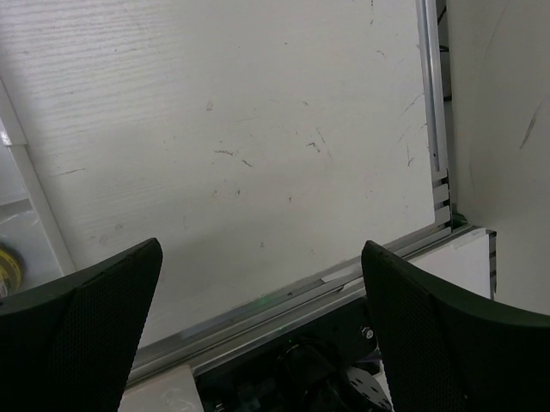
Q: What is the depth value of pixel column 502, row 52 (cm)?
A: Approximately 36.5 cm.
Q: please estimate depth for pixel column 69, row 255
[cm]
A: Approximately 24.7 cm.
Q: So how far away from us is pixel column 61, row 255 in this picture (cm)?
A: Approximately 23.9 cm.
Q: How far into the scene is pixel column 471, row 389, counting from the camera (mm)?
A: Approximately 68 mm.
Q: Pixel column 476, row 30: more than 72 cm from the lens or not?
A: Nope.
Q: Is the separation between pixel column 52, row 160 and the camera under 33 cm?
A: Yep.
